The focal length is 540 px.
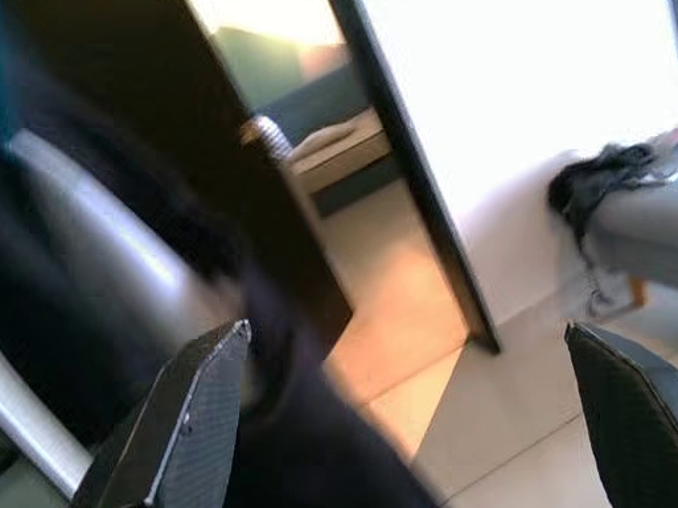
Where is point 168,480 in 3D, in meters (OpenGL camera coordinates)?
(-0.023, -0.030, -0.071)

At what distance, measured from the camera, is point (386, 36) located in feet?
3.786

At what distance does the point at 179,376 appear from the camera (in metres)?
0.084

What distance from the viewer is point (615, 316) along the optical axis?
1.265 m

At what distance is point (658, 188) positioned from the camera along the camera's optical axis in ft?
3.531

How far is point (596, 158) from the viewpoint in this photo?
119.6 centimetres

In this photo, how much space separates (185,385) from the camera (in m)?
0.083

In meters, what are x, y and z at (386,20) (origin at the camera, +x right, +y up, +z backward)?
(0.102, 0.498, -1.146)

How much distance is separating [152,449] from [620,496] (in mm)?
76

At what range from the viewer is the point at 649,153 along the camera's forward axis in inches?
45.68

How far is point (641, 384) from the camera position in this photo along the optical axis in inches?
3.12

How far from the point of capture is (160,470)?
7.1cm

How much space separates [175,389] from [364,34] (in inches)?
45.62

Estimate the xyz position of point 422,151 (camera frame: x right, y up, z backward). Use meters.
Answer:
(0.190, 0.235, -1.218)
